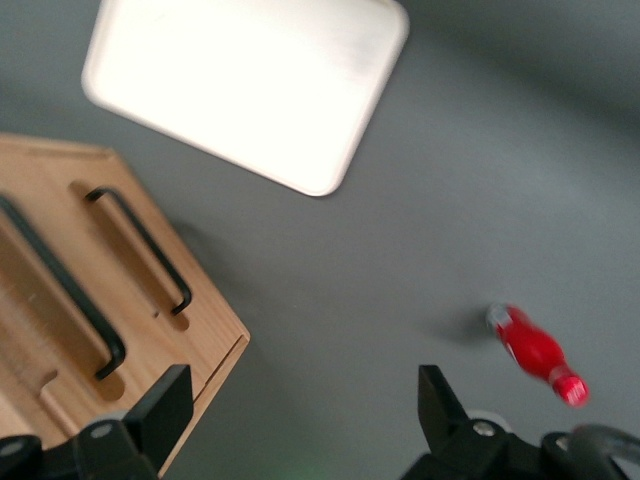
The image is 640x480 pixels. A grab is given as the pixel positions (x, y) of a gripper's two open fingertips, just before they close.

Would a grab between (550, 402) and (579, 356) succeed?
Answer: Yes

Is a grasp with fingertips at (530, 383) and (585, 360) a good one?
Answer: Yes

